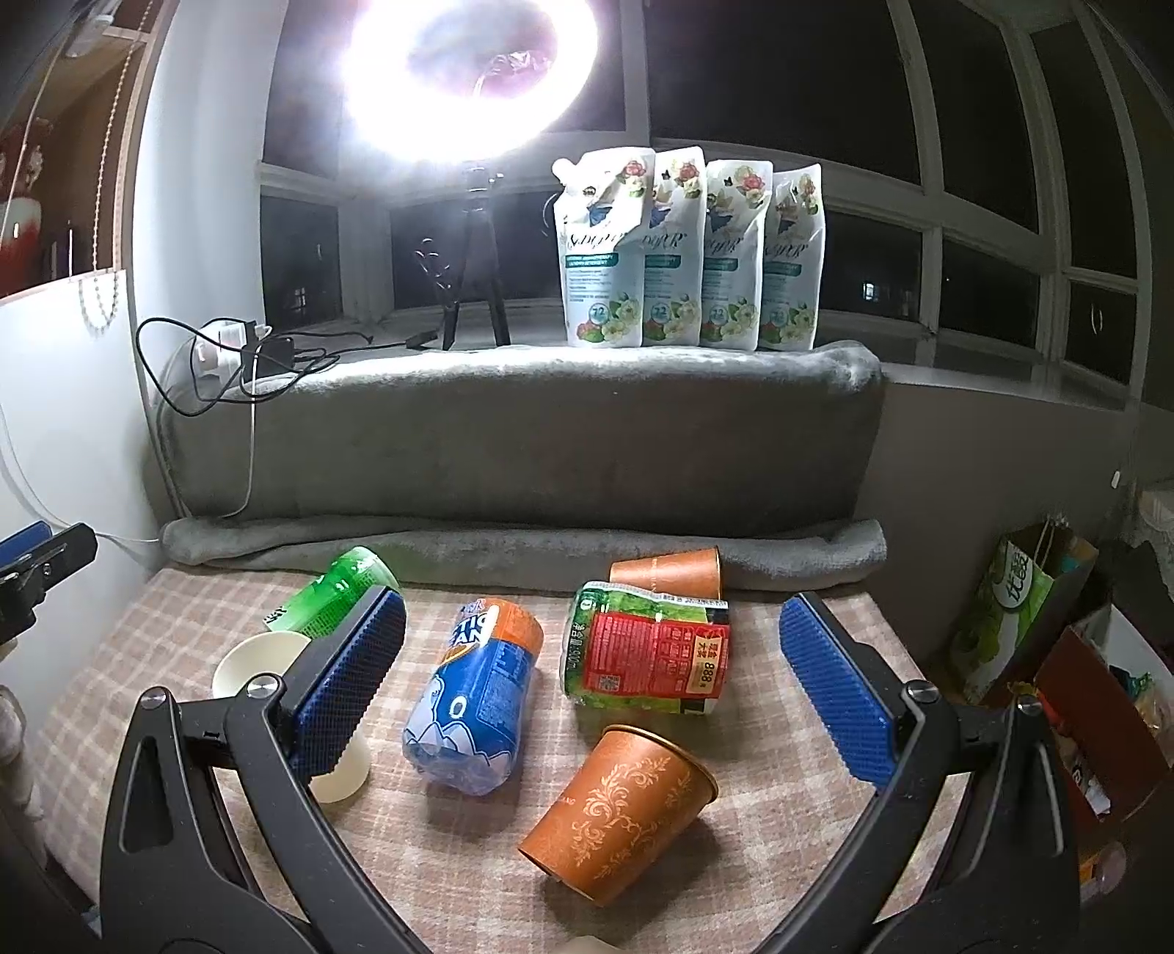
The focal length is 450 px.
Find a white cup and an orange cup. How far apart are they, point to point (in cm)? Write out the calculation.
White cup: pixel (271, 650), depth ~ 20.7 cm
Orange cup: pixel (682, 574), depth ~ 31.9 cm
Offset across the image ~ 26.3 cm
Depth offset = 31.9 - 20.7 = 11.2 cm
Total distance = sqrt(offset across the image**2 + depth offset**2) = sqrt(26.3**2 + 11.2**2) = 28.6 cm
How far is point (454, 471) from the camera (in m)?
0.402
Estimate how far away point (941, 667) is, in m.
0.505
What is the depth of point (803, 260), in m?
0.424
